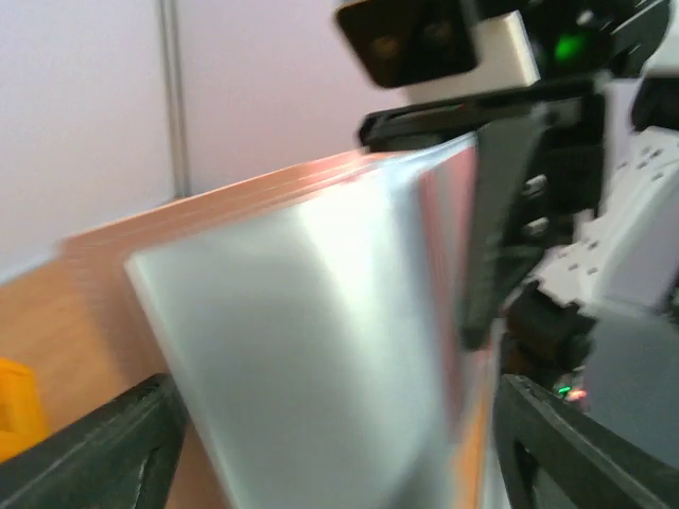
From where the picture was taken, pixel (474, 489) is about 16.3 inches away.
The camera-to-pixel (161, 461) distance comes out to 3.4 inches.
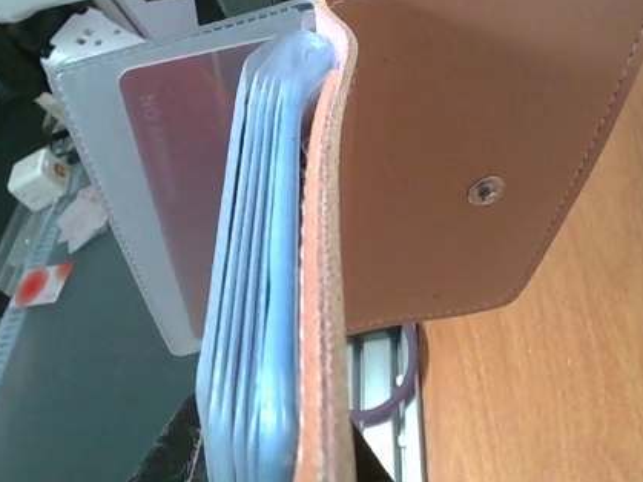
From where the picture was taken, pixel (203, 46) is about 4.0 inches away.
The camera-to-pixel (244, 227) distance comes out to 2.7 inches.
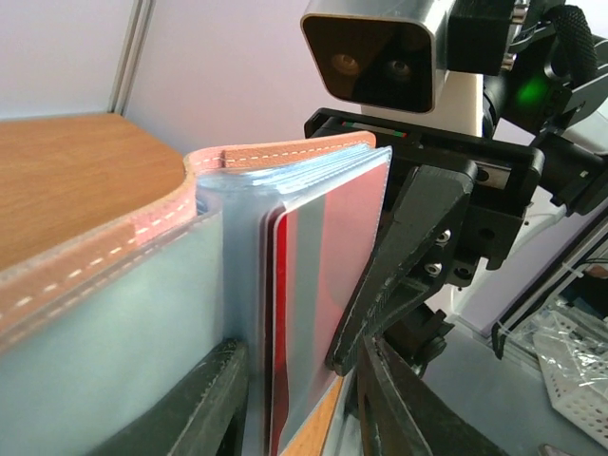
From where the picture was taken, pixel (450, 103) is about 5.7 inches away.
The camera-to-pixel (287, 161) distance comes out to 3.7 inches.
